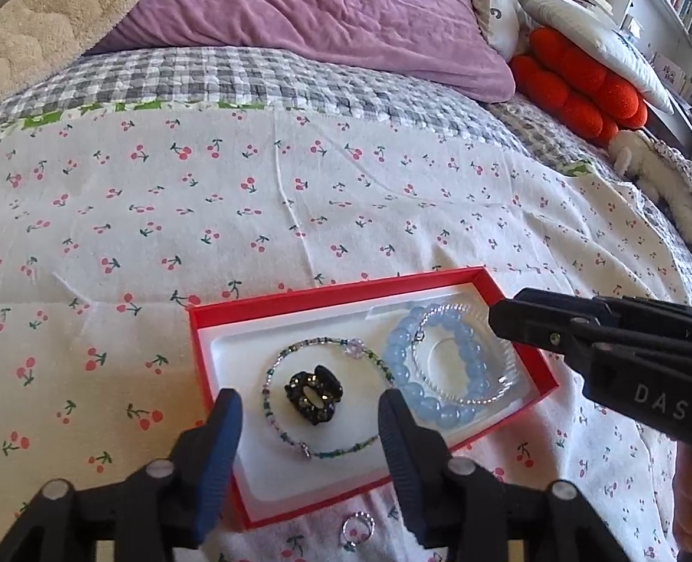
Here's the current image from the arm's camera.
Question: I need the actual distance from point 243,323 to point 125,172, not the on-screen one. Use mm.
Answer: The distance is about 188 millimeters.

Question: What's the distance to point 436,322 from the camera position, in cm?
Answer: The depth is 19.7 centimeters.

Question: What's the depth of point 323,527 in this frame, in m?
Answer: 0.144 meters, roughly.

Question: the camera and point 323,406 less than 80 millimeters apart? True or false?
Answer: False

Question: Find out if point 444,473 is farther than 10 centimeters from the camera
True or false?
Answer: False

